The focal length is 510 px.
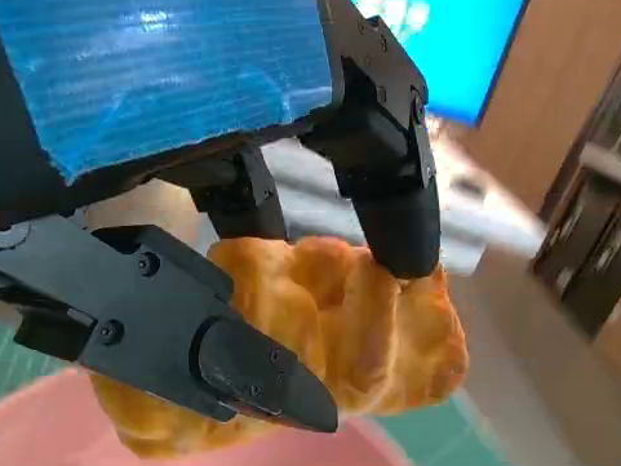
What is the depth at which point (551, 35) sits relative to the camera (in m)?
3.050

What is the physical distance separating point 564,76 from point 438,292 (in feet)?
11.067

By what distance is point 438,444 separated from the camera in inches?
15.56

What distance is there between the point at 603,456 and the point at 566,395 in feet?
1.106

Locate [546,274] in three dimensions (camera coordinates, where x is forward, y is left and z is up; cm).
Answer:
(297.4, -143.6, -25.0)

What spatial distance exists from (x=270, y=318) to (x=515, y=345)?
2.386 metres

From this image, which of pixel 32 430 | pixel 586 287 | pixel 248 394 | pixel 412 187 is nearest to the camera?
pixel 248 394

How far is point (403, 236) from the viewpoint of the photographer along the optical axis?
0.140 m

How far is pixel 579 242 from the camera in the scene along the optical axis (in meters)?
2.758

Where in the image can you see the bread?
(360, 329)

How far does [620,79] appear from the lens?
2.835 metres

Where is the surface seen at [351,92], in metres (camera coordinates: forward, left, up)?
(0.115, -0.009, 0.032)

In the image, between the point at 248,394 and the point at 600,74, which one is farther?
the point at 600,74

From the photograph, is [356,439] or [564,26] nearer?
[356,439]

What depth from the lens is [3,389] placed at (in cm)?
32.9

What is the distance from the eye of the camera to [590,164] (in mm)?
2860

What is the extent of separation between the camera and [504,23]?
109.6 cm

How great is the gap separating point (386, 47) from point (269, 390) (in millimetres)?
84
